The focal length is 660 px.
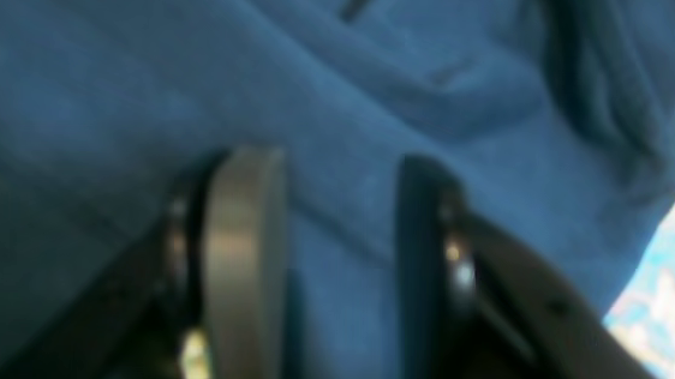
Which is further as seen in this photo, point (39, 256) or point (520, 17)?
point (520, 17)

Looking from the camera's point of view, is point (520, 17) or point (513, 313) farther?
point (520, 17)

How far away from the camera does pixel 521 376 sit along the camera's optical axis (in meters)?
0.074

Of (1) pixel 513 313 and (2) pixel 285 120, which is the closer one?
(1) pixel 513 313

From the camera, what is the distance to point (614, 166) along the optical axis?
0.582 feet

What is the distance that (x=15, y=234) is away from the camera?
154 mm

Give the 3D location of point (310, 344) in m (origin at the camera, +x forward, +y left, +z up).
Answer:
(0.155, 0.007, -0.037)

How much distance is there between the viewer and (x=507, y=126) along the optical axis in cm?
17.5

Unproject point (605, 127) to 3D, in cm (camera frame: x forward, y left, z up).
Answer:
(17.6, -7.1, 1.6)

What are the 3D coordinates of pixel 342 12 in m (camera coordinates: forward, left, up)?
(0.172, -0.001, 0.045)

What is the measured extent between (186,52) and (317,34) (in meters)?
0.032

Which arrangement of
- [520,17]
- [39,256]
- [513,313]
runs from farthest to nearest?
1. [520,17]
2. [39,256]
3. [513,313]

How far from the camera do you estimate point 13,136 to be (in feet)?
0.509

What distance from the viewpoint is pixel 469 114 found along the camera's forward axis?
171 mm

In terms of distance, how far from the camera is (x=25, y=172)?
6.10 inches

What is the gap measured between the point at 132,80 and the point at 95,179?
25mm

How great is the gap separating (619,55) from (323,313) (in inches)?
3.99

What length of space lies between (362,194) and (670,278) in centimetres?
10.7

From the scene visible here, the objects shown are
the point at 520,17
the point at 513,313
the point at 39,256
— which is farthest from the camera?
the point at 520,17

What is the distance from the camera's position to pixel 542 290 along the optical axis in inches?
3.23

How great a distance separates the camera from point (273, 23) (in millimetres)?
167

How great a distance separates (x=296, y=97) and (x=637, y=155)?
91 millimetres

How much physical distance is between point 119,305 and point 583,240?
130 mm
